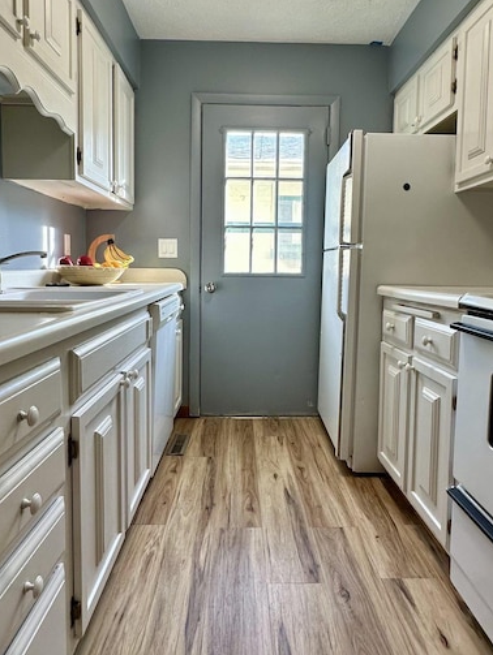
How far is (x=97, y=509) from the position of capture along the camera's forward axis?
1.28 metres

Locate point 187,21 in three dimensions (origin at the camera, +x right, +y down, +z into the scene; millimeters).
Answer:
(-349, -1814, 2693)

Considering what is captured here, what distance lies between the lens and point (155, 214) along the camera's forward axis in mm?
3089

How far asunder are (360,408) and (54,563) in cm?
167

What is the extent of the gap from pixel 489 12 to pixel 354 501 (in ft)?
6.82

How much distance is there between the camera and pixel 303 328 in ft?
10.3

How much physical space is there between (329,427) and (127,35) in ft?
8.21

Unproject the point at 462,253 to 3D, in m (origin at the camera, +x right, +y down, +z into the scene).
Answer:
(1.03, -0.36, 2.25)

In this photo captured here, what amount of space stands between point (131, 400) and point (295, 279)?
1.75m

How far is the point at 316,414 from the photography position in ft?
10.6

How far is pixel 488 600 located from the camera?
50.3 inches

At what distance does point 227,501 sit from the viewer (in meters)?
2.09

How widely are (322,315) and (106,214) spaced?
155 centimetres

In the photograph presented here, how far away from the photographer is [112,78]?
244 cm

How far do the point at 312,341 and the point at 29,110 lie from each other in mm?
2088

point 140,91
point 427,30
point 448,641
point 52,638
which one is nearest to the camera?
point 52,638

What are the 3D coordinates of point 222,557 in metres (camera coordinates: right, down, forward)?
(-0.08, 0.78, 1.70)

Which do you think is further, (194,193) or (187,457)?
(194,193)

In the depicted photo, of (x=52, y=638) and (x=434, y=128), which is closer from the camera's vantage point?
(x=52, y=638)

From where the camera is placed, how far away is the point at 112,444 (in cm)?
139

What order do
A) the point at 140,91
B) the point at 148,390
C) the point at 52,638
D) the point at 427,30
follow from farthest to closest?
the point at 140,91, the point at 427,30, the point at 148,390, the point at 52,638

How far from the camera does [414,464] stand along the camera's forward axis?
189 cm

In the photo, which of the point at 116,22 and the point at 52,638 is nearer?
the point at 52,638
